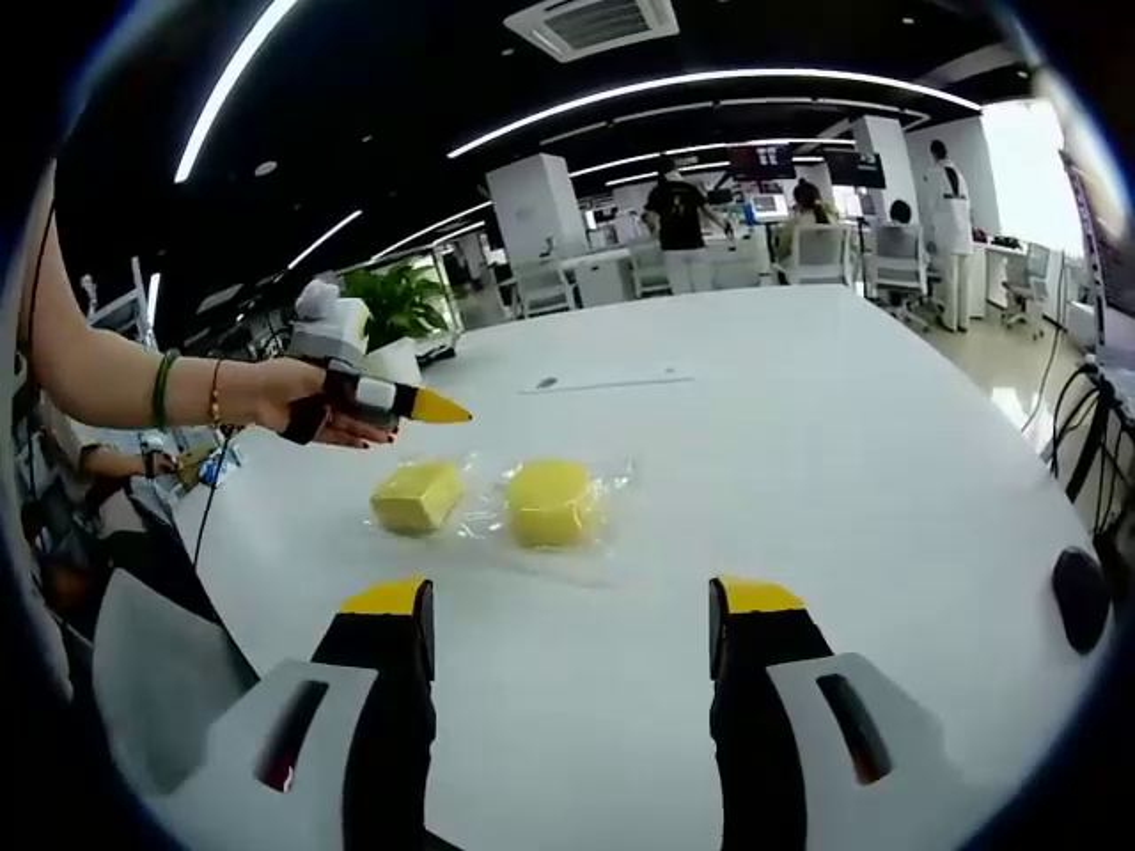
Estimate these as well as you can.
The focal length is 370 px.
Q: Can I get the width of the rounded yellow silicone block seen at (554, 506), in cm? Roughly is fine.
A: approx. 7 cm
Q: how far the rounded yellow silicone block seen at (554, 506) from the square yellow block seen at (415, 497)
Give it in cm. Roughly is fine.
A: approx. 15 cm
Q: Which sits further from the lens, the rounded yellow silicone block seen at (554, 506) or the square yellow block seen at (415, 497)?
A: the square yellow block
